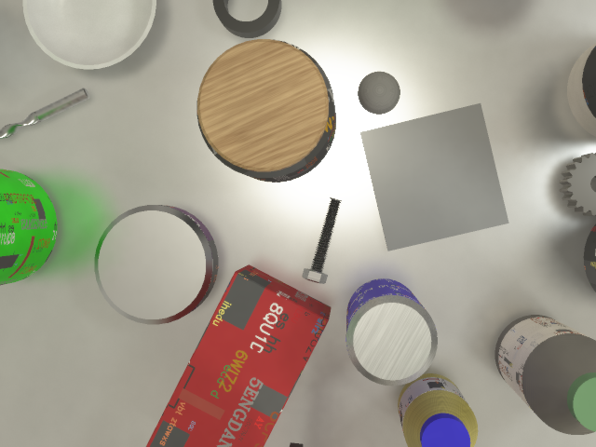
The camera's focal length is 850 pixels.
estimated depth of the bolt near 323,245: 24.3 inches
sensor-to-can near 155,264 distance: 23.6 inches
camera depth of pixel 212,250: 23.9 inches
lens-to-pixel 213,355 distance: 21.8 inches
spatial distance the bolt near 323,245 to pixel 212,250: 3.1 inches
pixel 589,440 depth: 24.3 inches
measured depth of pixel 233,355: 21.8 inches
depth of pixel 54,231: 24.7 inches
